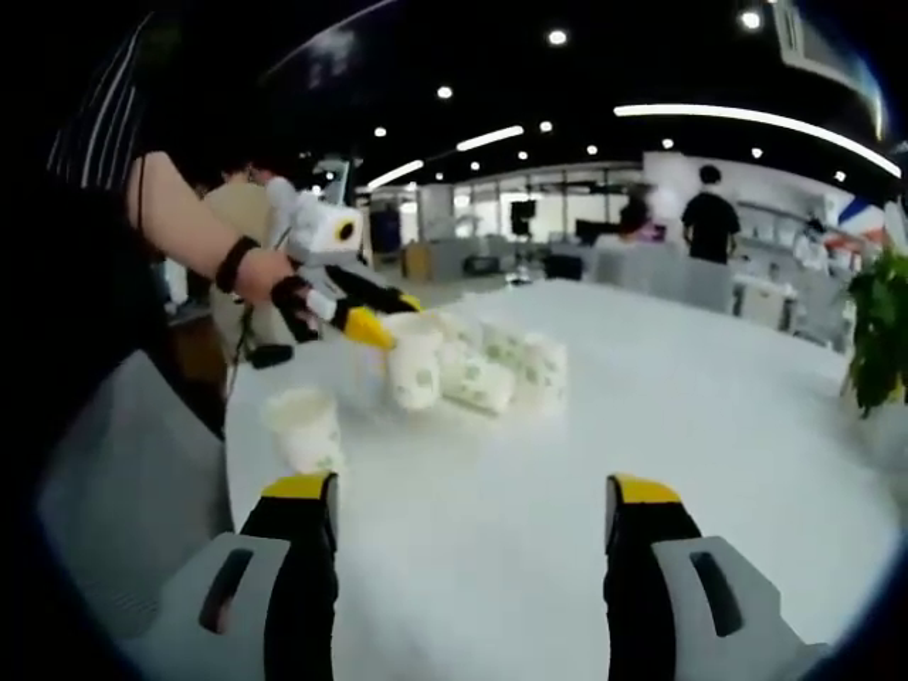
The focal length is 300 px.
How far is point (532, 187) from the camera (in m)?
4.992
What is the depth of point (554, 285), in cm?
108.6
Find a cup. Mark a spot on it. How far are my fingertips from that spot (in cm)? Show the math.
Where the fingertips would meet: pixel (494, 467), depth ≈ 12.8 cm
Cup: pixel (414, 368), depth ≈ 27.9 cm
Ahead = object depth - fingertip depth = 27.9 - 12.8 = 15.1 cm
Right of the fingertips ≈ -6.2 cm
Down from the fingertips ≈ -3.4 cm
Straight-line distance = √(ahead² + right² + down²) = √(15.1² + (-6.2)² + (-3.4)²) = 16.7 cm
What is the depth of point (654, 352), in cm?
49.3
